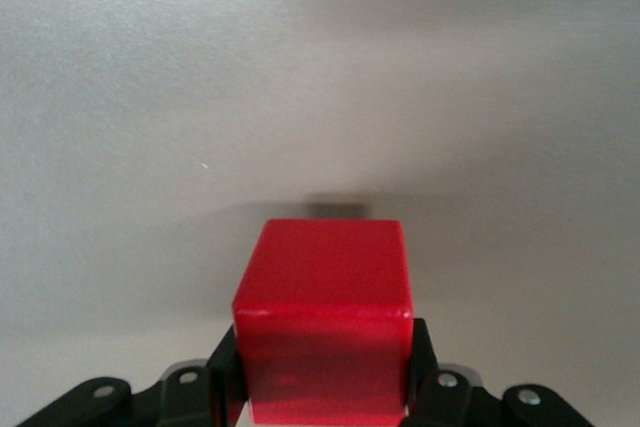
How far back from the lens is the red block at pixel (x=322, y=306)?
It's roughly 0.13 metres from the lens.
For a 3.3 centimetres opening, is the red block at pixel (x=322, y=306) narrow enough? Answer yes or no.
No
